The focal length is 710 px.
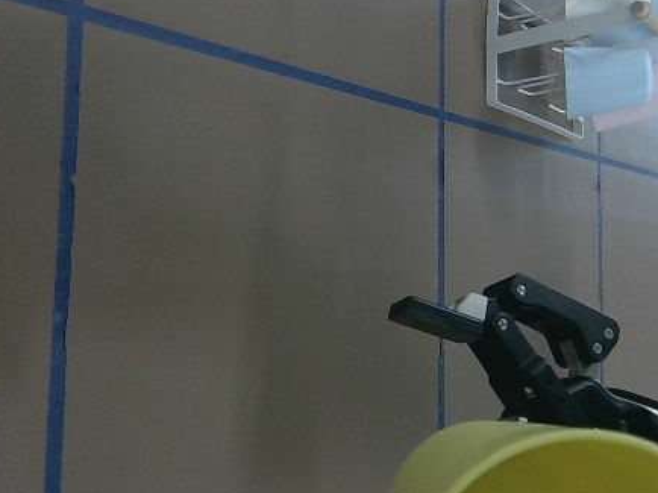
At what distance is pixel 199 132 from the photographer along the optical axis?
0.493 meters

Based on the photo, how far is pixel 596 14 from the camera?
698 millimetres

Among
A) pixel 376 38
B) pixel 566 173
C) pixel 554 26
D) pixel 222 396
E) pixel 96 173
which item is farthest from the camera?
pixel 566 173

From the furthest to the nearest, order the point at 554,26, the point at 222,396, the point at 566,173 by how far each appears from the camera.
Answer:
1. the point at 566,173
2. the point at 554,26
3. the point at 222,396

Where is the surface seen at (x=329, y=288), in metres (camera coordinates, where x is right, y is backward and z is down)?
(0.001, -0.590, 0.035)

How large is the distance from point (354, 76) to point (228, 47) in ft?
0.462

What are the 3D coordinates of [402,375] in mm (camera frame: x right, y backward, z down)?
(69, -661, 120)

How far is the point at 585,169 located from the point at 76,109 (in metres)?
0.748

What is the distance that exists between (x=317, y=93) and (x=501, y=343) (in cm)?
31.3

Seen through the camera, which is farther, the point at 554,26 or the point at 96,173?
the point at 554,26

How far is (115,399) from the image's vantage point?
0.447m

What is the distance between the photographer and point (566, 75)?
28.48 inches

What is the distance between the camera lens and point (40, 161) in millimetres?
411

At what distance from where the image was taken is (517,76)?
82.7 cm

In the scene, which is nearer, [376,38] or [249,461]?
[249,461]

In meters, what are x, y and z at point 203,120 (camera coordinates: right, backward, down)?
(-0.088, -0.496, -0.089)

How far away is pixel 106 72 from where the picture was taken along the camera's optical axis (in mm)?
442

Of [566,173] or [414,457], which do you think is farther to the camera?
[566,173]

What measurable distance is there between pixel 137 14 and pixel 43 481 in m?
0.291

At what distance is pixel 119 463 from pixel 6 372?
0.095m

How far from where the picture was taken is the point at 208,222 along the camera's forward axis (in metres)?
0.499

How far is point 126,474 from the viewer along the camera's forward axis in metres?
0.452

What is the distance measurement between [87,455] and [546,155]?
0.661 m
